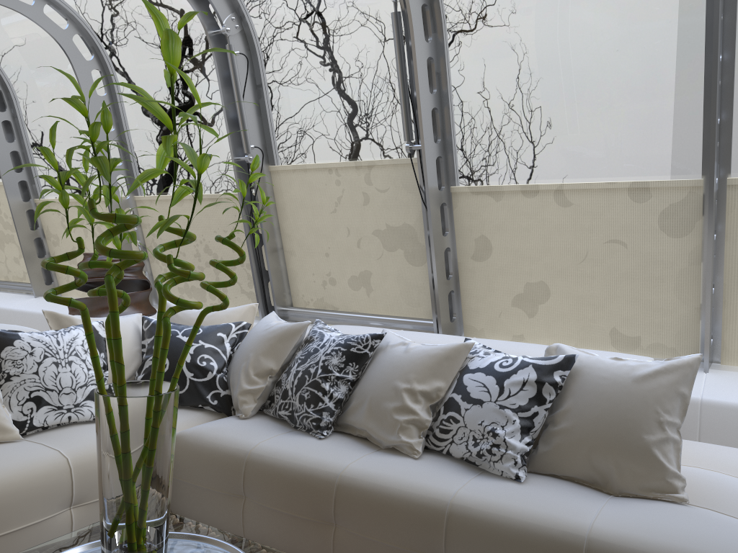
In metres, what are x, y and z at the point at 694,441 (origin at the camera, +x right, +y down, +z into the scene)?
(1.48, 0.75, 2.90)

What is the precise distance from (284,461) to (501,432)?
87 centimetres

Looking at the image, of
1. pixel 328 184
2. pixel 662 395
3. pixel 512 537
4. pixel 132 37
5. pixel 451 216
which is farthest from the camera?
pixel 132 37

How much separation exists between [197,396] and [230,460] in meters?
0.58

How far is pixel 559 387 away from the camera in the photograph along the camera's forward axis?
2466 mm

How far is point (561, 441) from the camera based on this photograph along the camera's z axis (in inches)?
93.8

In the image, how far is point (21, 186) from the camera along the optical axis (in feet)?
21.3

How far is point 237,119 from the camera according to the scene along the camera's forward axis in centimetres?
464

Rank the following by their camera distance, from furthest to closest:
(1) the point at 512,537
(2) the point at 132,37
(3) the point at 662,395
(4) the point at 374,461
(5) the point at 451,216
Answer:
1. (2) the point at 132,37
2. (5) the point at 451,216
3. (4) the point at 374,461
4. (3) the point at 662,395
5. (1) the point at 512,537

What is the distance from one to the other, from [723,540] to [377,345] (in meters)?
1.52

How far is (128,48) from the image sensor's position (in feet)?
17.1

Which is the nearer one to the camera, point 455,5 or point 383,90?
point 455,5

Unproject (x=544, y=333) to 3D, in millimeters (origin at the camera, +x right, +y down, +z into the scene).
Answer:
(1113, 363, 4053)

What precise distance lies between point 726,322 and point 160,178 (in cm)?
442

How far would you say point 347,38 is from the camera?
4207 millimetres

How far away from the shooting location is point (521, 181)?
12.8ft

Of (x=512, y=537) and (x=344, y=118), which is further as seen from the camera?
(x=344, y=118)

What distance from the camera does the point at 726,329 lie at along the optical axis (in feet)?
11.4

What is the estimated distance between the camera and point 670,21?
10.6 ft

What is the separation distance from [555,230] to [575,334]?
671 mm

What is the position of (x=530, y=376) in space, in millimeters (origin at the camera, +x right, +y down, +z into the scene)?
(627, 390, 2476)

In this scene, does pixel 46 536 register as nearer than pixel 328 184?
Yes

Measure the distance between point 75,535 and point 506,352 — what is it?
196cm
